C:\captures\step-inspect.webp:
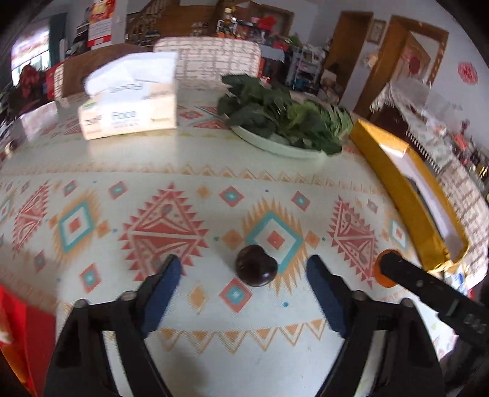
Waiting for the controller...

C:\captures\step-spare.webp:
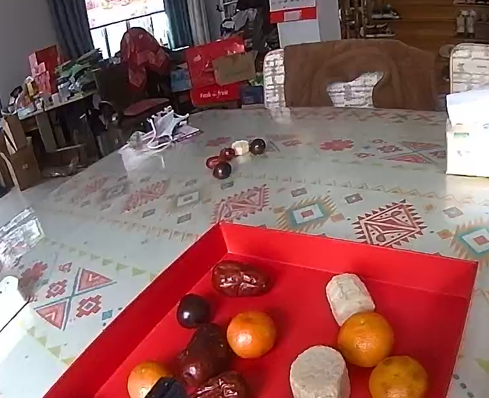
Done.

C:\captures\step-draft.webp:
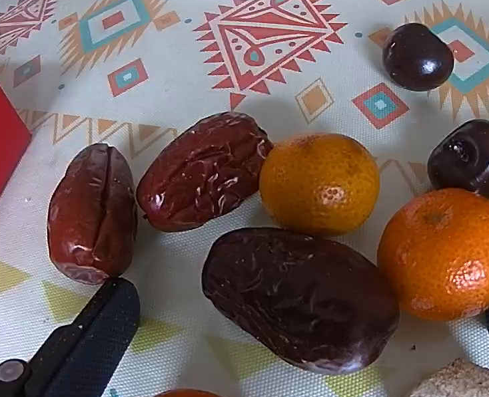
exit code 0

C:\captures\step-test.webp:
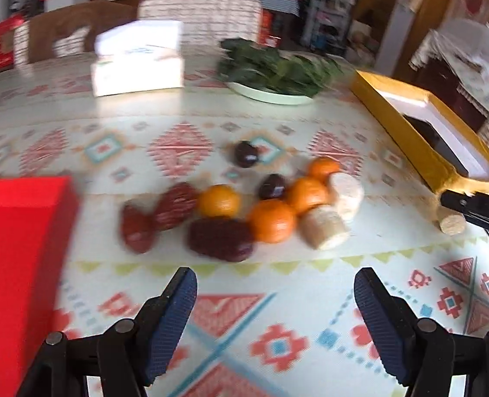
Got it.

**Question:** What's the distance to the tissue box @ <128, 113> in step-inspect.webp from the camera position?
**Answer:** 18.2 cm

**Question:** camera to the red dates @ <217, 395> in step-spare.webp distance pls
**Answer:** 20.9 cm

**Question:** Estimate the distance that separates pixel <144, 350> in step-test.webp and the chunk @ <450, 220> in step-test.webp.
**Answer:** 30.0 cm

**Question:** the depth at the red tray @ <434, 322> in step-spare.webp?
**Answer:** 23.8 cm

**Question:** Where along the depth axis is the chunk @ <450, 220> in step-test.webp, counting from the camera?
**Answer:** 22.5 cm

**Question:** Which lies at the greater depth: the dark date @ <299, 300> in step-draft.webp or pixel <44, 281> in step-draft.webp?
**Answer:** Pixel <44, 281> in step-draft.webp

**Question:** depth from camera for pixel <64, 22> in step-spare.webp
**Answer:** 490.3 cm

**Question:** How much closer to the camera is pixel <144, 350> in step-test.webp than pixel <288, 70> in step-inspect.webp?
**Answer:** 287.5 cm

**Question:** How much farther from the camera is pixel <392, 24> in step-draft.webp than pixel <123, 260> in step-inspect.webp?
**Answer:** 6.0 cm

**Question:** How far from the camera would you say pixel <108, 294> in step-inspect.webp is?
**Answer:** 9.8 cm

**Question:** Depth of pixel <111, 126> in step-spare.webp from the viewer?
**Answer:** 350.1 cm

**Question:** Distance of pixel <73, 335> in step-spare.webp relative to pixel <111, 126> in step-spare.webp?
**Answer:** 344.4 cm

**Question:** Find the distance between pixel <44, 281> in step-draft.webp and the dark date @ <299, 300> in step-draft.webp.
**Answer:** 9.3 cm

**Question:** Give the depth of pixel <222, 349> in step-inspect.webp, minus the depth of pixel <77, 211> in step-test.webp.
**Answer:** -11.2 cm

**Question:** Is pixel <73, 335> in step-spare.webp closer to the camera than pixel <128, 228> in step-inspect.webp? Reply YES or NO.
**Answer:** NO

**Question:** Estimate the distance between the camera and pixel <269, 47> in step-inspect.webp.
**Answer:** 183.7 cm

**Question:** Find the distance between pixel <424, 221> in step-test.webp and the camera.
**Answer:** 24.7 cm

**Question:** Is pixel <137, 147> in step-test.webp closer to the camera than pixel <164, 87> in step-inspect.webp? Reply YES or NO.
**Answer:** NO

